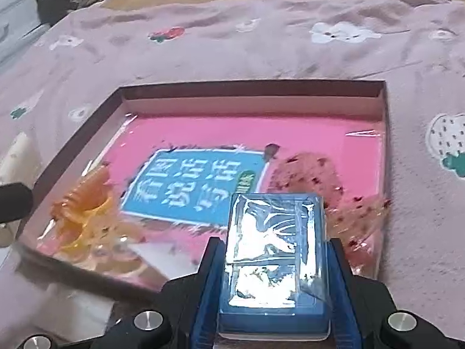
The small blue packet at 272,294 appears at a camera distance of 3.8 inches.
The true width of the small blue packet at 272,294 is 1.1 inches.
